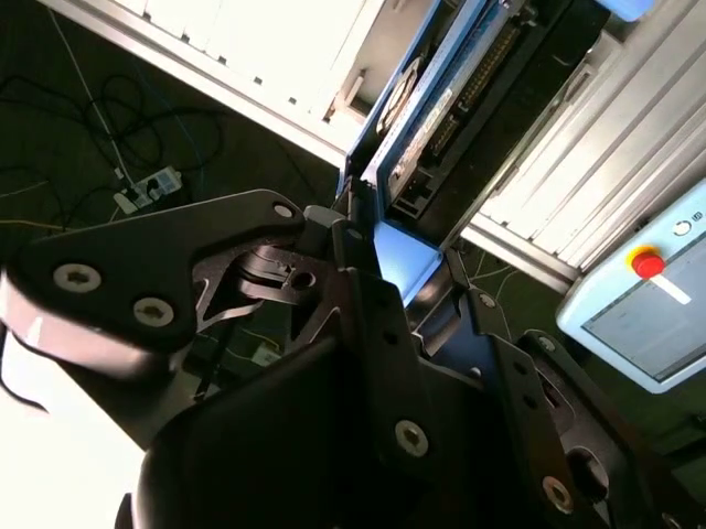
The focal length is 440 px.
- the depth at pixel (286, 171)?
- 132.1 cm
- the depth at pixel (570, 95)?
- 40.8 cm
- the depth at pixel (449, 401)?
- 8.7 cm
- the depth at pixel (312, 129)?
- 46.5 cm
